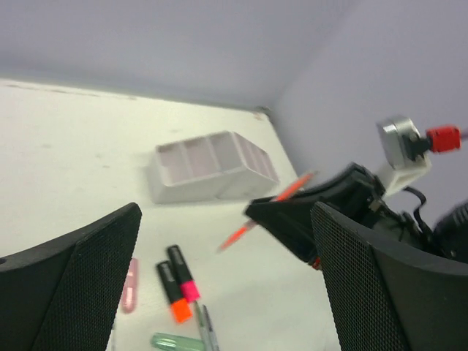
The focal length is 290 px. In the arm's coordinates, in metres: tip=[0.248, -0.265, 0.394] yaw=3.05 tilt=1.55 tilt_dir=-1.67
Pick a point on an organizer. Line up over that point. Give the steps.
Organizer: pixel (212, 164)
Where the gripper would land: (98, 348)
Offset right in the picture ≈ 0.104 m
Offset up in the picture ≈ 0.307 m
Picture right, in the arm's axes = (cos(yaw), sin(yaw)) = (cos(3.05), sin(3.05)) = (-0.996, 0.091)
Picture up, in the arm's axes = (-sin(yaw), cos(yaw)) = (-0.091, -0.996)
Move = offset right × picture right + offset up × picture up = 0.104 × (-0.996, 0.091) + 0.307 × (-0.091, -0.996) = (-0.132, -0.296) m
Goal = tip + move = (0.248, -0.265) + (-0.132, -0.296) = (0.116, -0.561) m
Length of the move = √((-0.132)² + (-0.296)²) = 0.324 m
Lined up before the move (within 0.02 m)? 0.324 ≥ 0.02, so no
